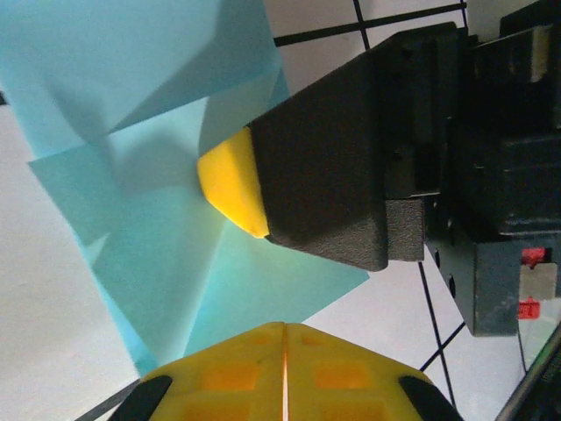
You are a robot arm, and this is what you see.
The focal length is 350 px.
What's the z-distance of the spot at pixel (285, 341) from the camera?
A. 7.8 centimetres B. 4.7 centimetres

A

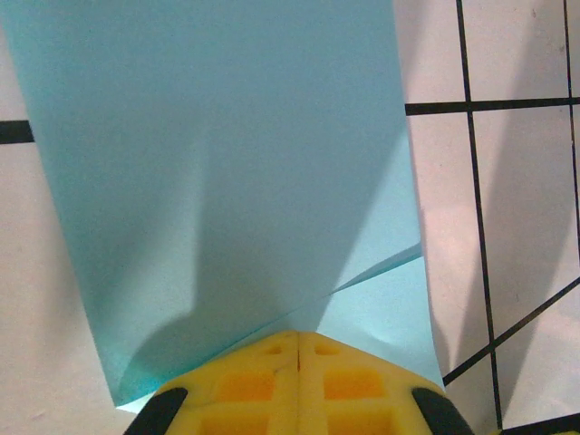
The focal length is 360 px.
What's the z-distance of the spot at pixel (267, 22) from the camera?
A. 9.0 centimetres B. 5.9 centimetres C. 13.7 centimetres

A

